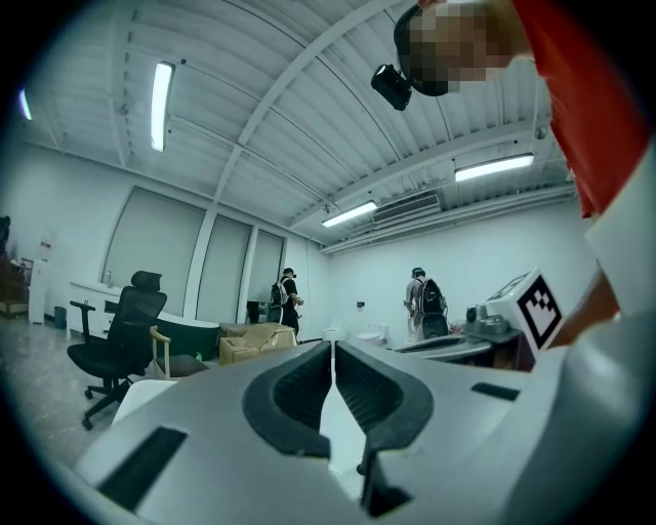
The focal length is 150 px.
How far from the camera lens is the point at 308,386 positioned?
0.237 feet

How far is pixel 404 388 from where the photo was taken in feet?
0.153
